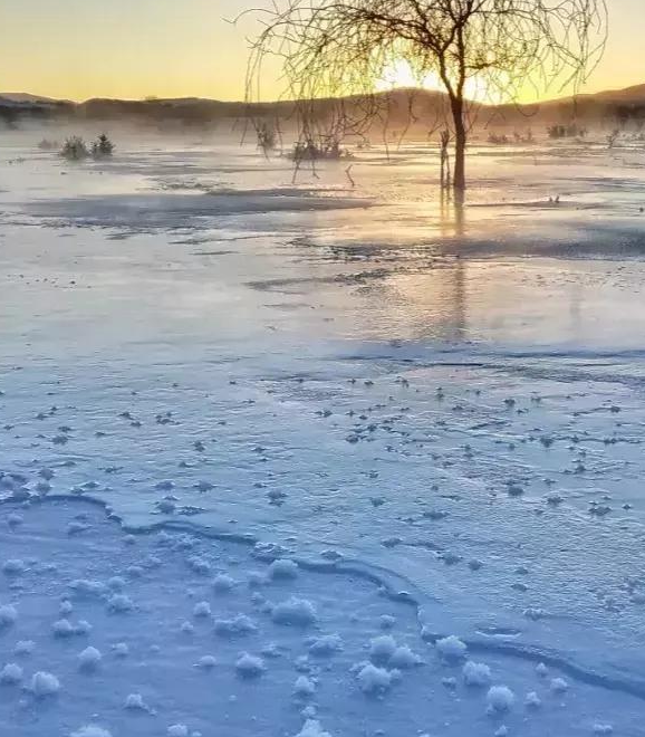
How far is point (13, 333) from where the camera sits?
7273mm

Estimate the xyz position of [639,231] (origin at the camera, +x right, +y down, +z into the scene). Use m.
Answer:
(3.83, -1.65, 12.29)

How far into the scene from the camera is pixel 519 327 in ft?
23.1

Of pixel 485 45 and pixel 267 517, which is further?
pixel 485 45

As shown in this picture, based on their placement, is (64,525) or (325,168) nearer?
(64,525)

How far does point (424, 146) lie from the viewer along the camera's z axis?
52442 mm

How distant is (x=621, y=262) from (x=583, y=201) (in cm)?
708

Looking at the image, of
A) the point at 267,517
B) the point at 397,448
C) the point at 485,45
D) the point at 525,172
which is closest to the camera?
the point at 267,517

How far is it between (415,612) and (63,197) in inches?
725

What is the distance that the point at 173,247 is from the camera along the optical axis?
1194cm

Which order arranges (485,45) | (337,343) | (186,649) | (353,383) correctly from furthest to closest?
1. (485,45)
2. (337,343)
3. (353,383)
4. (186,649)

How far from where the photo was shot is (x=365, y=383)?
5.71 metres

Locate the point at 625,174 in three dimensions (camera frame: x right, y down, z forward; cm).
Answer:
(715, -457, 2400)

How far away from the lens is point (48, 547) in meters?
3.78

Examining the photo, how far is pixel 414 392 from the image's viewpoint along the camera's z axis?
18.0 ft

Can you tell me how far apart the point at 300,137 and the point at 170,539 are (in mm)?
11782

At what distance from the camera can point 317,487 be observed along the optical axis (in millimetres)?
4129

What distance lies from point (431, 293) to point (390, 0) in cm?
726

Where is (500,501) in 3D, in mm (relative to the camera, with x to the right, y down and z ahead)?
(669, 499, 3923)

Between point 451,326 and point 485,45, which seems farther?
point 485,45

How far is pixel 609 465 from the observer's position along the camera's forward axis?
4.24 meters

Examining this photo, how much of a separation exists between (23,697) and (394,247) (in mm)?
8961

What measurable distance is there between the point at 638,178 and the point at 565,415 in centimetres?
1898
